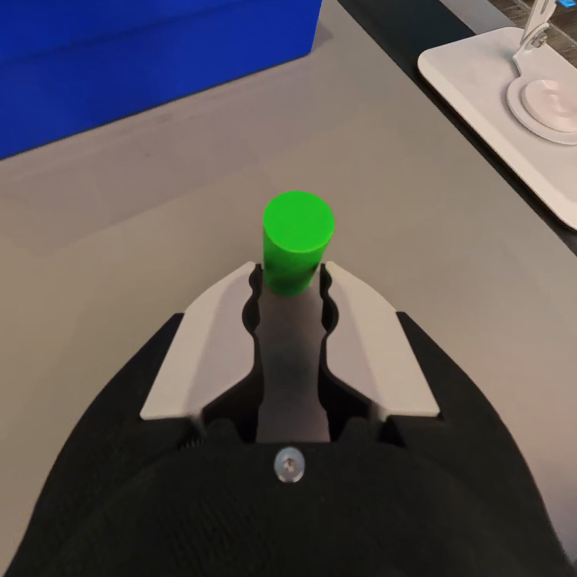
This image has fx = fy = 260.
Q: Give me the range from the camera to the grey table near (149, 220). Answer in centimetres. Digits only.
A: 17.3
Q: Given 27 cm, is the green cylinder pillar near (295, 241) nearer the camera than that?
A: Yes.
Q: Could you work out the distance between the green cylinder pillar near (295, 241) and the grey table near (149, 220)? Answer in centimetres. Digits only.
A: 11.7
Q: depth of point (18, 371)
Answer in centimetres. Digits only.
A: 14.0
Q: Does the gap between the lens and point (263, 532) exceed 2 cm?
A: Yes.
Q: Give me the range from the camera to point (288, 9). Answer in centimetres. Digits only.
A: 19.0
